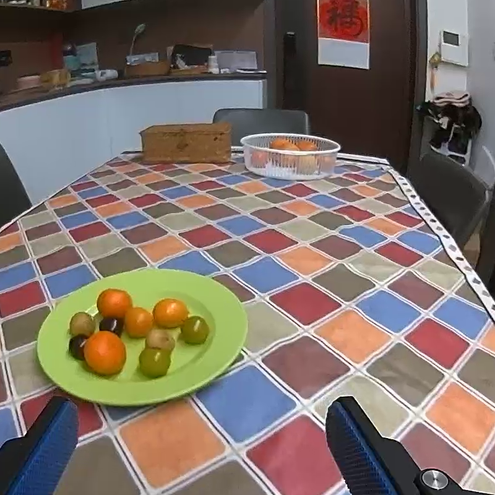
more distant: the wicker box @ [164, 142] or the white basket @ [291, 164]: wicker box
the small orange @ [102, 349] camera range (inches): 13.2
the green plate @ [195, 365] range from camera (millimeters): 348
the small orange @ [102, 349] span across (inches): 1.5
